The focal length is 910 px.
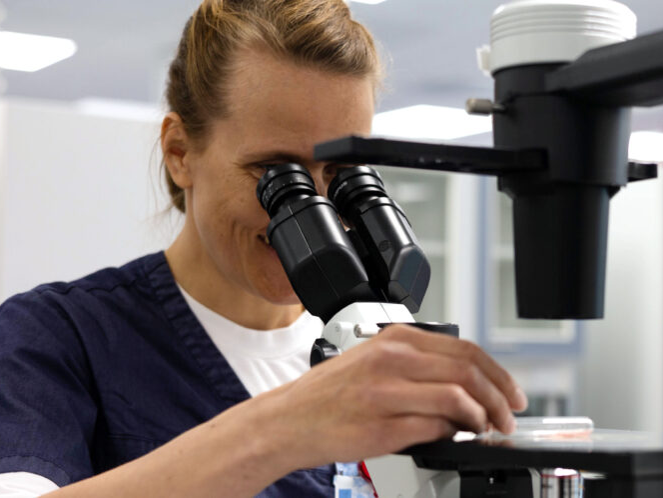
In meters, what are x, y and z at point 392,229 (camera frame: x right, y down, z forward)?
(0.06, -0.02, 0.89)

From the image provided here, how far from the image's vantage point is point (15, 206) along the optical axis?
1.79 m

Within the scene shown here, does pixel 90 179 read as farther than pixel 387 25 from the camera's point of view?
No

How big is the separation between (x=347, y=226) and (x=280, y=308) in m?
0.28

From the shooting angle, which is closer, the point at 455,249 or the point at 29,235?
the point at 29,235

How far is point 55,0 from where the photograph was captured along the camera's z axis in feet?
13.1

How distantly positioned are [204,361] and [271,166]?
28cm

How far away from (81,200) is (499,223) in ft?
6.30

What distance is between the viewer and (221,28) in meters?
1.12

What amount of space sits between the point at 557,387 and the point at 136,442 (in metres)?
2.74

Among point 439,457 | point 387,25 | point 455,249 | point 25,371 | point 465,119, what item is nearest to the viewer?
point 439,457

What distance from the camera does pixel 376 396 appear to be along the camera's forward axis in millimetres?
567

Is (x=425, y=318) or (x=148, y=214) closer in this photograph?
(x=148, y=214)

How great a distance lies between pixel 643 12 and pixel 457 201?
1.47 m

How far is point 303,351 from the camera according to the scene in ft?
4.01

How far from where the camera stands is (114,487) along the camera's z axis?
751 millimetres

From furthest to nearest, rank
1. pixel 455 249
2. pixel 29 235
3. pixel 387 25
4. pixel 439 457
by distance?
pixel 387 25, pixel 455 249, pixel 29 235, pixel 439 457

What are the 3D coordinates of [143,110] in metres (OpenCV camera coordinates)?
(-0.49, -0.36, 2.36)

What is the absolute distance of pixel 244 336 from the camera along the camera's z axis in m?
1.17

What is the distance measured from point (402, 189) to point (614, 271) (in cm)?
113

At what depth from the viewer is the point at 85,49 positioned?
4.91 meters

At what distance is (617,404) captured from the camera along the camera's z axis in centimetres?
377

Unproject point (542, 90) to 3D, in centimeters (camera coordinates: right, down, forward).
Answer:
(14, -11, 62)
